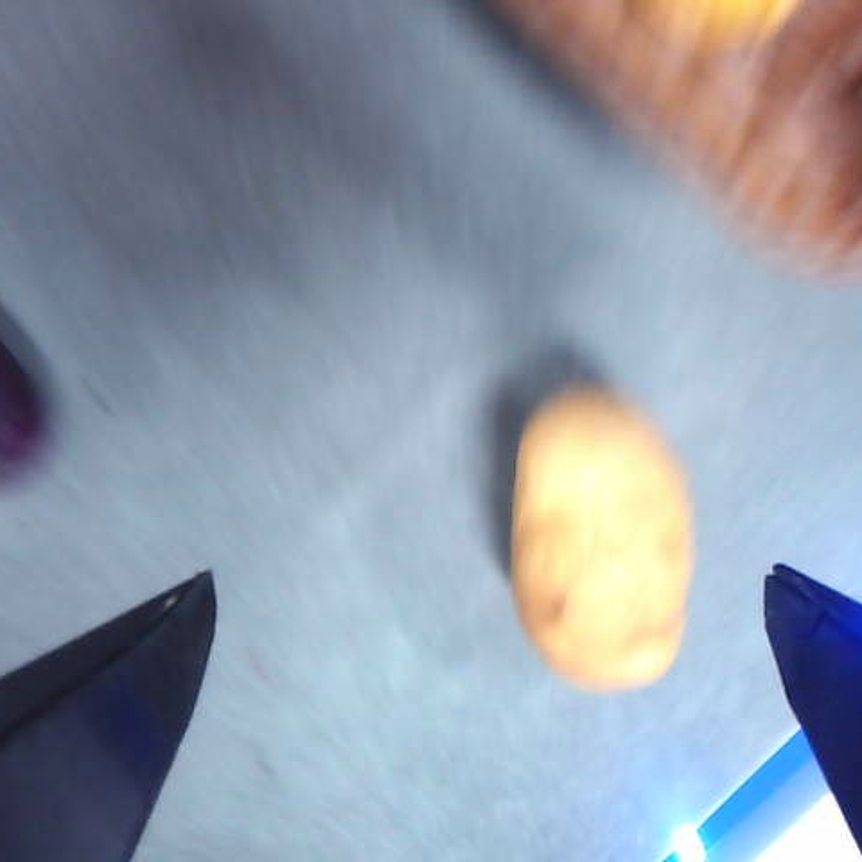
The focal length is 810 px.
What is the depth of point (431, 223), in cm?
29.4
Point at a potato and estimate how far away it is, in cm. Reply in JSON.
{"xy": [600, 539], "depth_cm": 23.7}
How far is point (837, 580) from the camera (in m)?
0.301
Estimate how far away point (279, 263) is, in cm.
29.1
